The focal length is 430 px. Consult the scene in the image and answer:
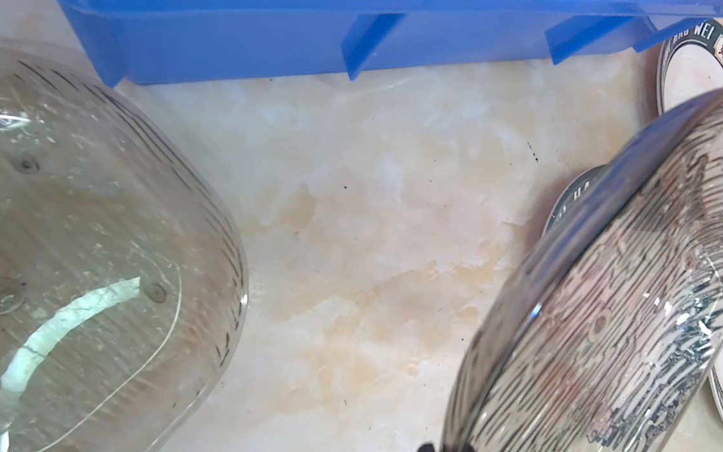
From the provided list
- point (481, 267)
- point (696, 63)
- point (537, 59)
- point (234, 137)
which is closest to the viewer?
point (234, 137)

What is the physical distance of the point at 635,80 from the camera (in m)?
0.32

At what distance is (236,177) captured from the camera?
0.693ft

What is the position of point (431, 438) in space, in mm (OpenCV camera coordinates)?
(39, 107, 229)

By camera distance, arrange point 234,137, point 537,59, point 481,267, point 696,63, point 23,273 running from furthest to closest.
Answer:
1. point 696,63
2. point 537,59
3. point 481,267
4. point 234,137
5. point 23,273

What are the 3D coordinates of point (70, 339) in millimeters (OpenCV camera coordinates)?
(-106, 40, 186)

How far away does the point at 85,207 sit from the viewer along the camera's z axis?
0.19m

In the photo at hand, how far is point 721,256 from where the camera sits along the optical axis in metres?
0.13

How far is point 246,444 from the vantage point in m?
0.20

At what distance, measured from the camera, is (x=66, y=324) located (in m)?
0.19

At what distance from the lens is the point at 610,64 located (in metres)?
0.31

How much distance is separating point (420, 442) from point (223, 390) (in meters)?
0.10

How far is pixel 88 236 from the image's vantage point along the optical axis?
0.627 feet

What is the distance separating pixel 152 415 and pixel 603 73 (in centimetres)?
34.7

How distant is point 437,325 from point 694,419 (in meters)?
0.25

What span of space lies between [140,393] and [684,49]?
0.45m

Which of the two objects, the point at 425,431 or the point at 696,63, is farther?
the point at 696,63

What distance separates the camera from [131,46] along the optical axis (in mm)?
162

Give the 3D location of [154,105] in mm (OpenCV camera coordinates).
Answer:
(-85, -48, 204)

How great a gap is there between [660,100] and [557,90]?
96mm

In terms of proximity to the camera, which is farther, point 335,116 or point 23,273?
point 335,116

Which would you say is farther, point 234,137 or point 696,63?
point 696,63

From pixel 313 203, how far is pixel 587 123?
21.4 cm
